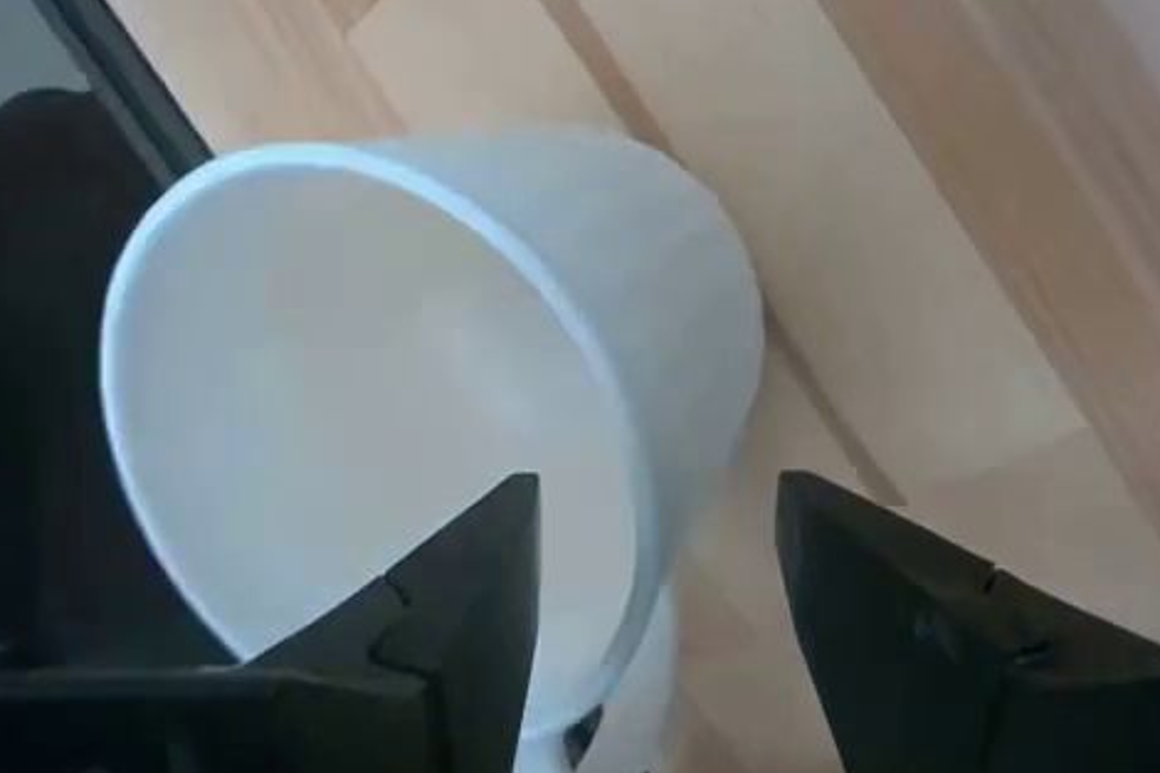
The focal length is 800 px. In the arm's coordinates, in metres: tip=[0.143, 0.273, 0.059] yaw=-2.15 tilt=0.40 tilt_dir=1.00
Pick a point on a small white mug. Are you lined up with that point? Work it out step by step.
Small white mug: at (430, 384)
Spot straight below the gripper: (754, 355)
Error right in the picture ≈ -0.058 m
Error up in the picture ≈ -0.004 m
Picture right, in the arm's axes = (cos(yaw), sin(yaw)) = (cos(-2.15), sin(-2.15)) = (-0.547, -0.837)
Picture up, in the arm's axes = (-sin(yaw), cos(yaw)) = (0.837, -0.547)
Move = error right × picture right + error up × picture up = -0.058 × (-0.547, -0.837) + (-0.004) × (0.837, -0.547) = (0.028, 0.051) m
New position = tip + move = (0.143, 0.273) + (0.028, 0.051) = (0.171, 0.324) m
Distance to move = √(0.028² + 0.051²) = 0.058 m
Lined up (within 0.02 m)? 0.058 ≥ 0.02, so no
